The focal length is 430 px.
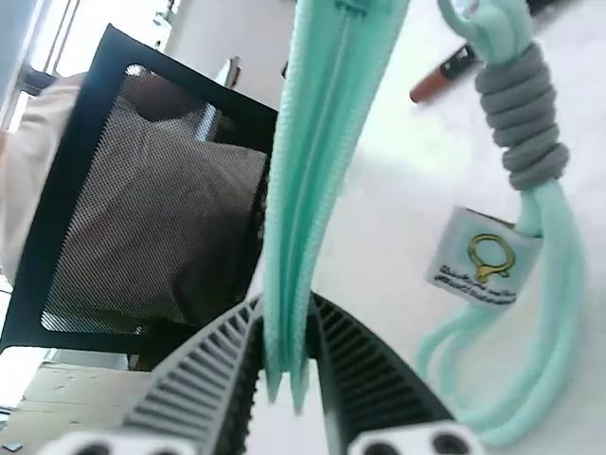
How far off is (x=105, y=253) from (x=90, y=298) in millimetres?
66

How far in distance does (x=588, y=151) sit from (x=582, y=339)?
67mm

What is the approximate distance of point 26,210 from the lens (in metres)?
0.65

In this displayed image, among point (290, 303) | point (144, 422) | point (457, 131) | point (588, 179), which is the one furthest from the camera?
point (457, 131)

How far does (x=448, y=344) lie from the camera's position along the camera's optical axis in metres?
0.18

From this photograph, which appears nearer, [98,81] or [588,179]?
[588,179]

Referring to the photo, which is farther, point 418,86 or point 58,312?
point 58,312

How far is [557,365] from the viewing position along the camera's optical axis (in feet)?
0.45

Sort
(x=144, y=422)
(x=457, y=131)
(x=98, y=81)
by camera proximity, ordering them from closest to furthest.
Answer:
(x=144, y=422), (x=457, y=131), (x=98, y=81)

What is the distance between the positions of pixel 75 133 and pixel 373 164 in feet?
1.26

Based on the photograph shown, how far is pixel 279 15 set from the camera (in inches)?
70.20

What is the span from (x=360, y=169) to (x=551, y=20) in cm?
15.0

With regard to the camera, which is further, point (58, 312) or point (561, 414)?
point (58, 312)

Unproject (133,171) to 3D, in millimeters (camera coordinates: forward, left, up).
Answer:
(579, 232, 76)

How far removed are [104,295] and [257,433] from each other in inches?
15.28

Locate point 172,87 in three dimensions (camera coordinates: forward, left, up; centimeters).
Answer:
(58.6, 18.0, 19.1)

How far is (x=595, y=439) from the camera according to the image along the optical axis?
0.387ft

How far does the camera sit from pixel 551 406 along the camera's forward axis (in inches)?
5.24

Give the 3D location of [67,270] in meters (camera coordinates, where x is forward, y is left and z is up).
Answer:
(0.547, 0.302, -0.055)

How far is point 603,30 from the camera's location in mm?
163

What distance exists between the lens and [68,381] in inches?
41.14

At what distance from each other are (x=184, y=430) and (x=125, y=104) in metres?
0.55

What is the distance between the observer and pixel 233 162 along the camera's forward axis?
665mm
